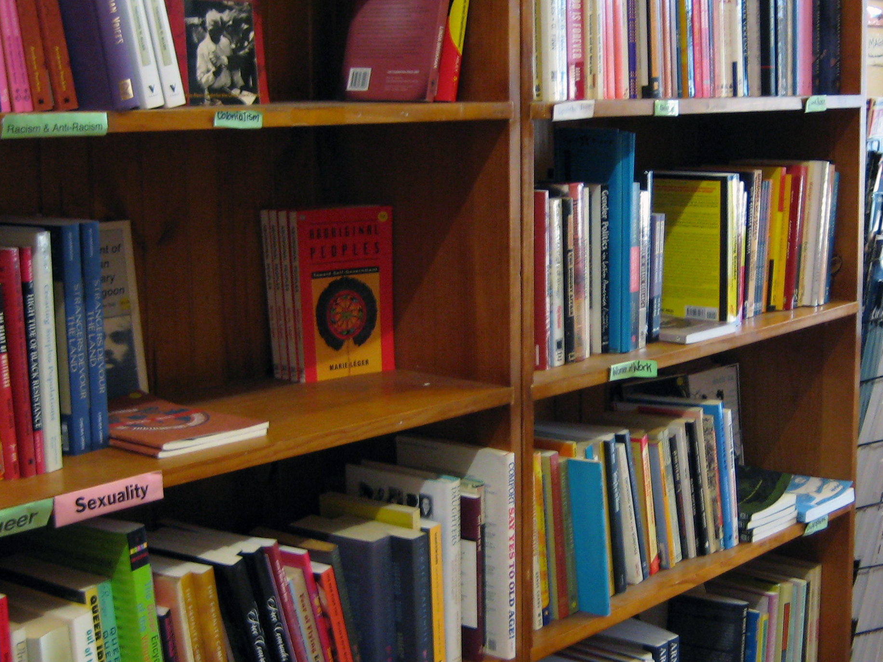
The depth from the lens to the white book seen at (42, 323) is 5.5 feet.
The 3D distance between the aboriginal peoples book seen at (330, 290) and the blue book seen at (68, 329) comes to 1.4 feet.
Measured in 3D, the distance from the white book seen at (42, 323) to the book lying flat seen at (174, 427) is 0.6 feet.
